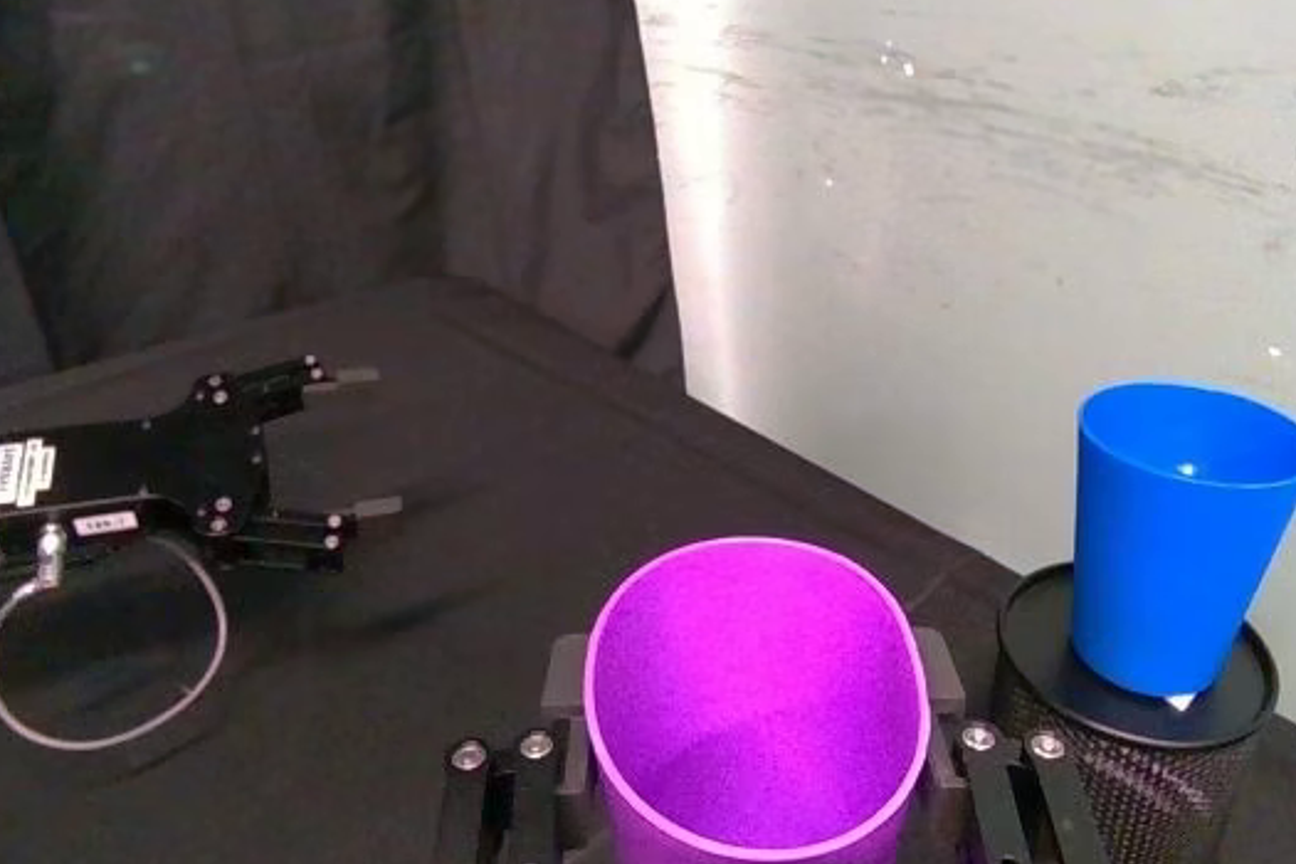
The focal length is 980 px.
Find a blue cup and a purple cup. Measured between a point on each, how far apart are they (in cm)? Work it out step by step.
Blue cup: at (1141, 546), depth ~ 27.2 cm
Purple cup: at (759, 719), depth ~ 17.3 cm
Gap across the image ~ 11.6 cm
Depth gap = 27.2 - 17.3 = 9.9 cm
Distance = sqrt(gap across the image**2 + depth gap**2) = sqrt(11.6**2 + 9.9**2) = 15.3 cm
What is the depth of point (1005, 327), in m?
0.795
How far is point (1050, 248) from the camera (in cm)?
73.8
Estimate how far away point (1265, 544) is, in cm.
26.4
